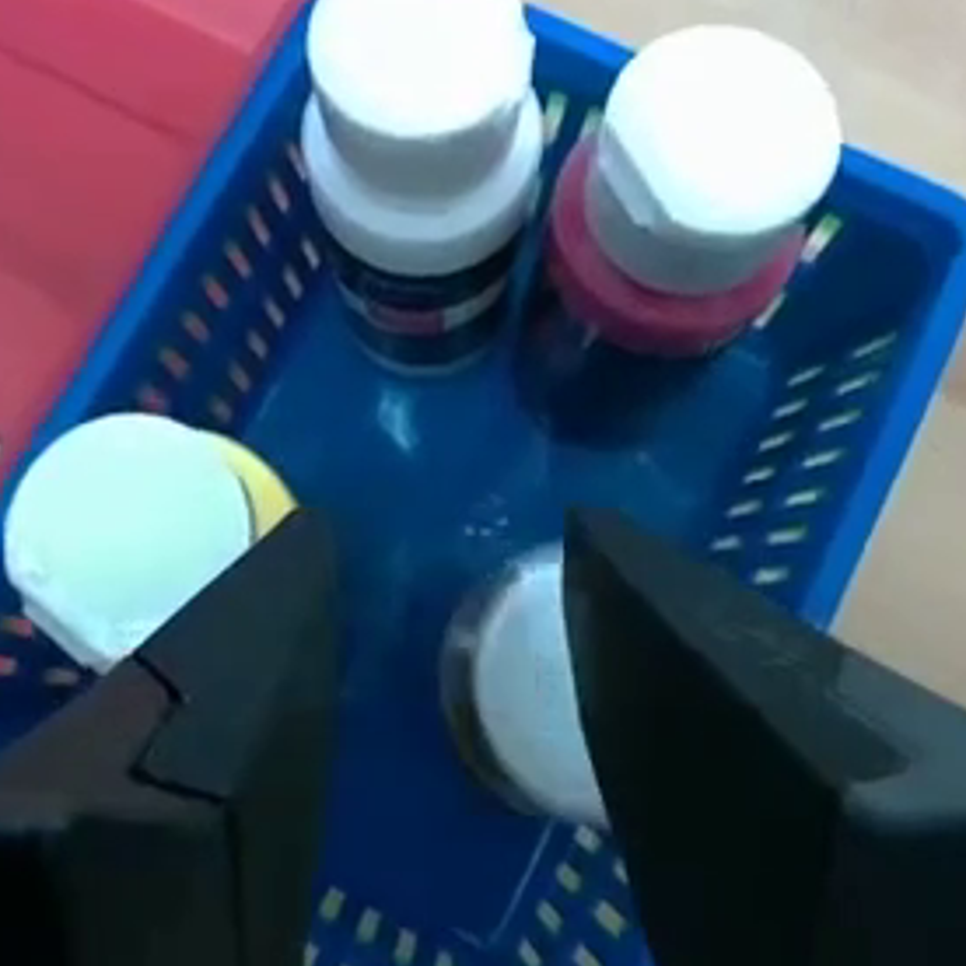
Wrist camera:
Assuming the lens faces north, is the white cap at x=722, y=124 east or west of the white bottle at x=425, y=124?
East.

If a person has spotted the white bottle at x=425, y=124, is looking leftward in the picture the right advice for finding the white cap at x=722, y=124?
No.

